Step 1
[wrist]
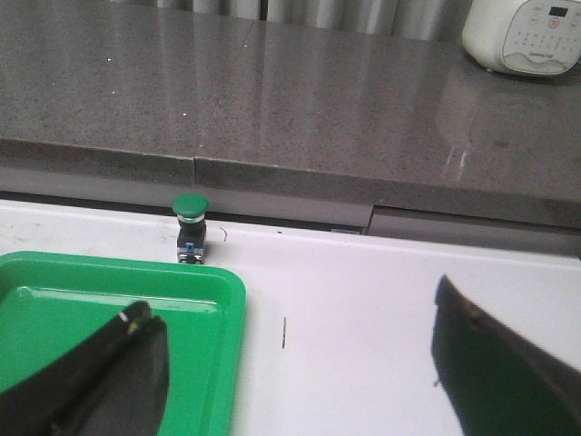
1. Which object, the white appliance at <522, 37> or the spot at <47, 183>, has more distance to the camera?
white appliance at <522, 37>
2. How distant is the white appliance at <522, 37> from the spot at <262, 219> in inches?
23.3
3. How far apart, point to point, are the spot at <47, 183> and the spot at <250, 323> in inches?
12.7
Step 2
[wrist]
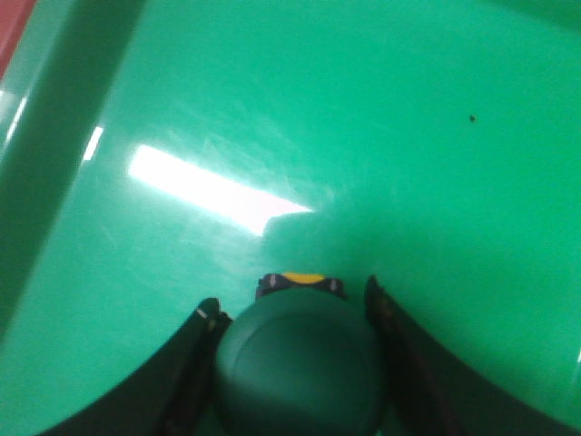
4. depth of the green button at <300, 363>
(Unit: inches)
3.4
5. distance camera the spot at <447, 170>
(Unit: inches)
6.5
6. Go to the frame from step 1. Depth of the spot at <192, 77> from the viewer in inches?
28.4
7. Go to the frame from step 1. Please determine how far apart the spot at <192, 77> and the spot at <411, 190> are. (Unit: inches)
15.7
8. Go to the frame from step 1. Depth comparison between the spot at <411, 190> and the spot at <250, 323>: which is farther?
spot at <411, 190>
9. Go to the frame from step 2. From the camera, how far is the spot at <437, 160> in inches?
6.6
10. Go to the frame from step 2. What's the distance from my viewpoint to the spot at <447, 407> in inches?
2.6
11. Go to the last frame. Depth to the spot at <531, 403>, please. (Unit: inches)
6.3
